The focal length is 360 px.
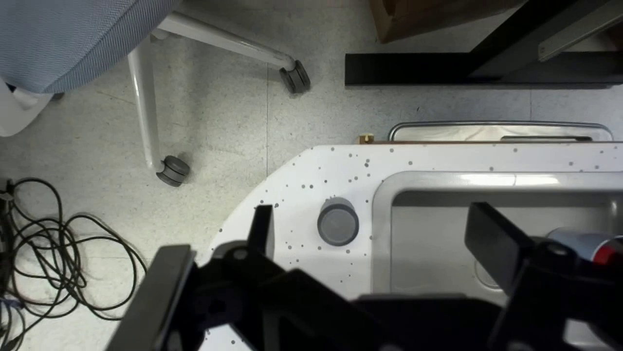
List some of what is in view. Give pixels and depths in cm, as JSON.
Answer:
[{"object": "white speckled countertop", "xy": [301, 187], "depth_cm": 28.9}]

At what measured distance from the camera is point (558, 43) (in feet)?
1.023

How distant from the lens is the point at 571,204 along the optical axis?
13.34 inches

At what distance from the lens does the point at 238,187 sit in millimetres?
877

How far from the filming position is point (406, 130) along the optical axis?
1.356 feet

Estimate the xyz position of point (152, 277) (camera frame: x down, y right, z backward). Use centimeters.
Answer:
(2.7, -4.3, -9.6)

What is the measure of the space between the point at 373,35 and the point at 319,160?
65.3 cm

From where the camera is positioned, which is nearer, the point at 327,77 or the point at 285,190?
the point at 285,190

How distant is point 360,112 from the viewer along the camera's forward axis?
84.9cm

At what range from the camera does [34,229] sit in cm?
92.1

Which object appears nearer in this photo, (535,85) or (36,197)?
(535,85)

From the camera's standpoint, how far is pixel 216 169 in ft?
2.889

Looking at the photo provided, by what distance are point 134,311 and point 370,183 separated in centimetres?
22.2

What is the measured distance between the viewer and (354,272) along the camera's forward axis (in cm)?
28.8

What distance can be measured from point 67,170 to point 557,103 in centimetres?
120.6

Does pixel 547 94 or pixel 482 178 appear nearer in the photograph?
pixel 482 178

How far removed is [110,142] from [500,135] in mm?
880

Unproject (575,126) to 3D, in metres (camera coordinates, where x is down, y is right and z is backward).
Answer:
(-0.055, 0.296, -0.401)
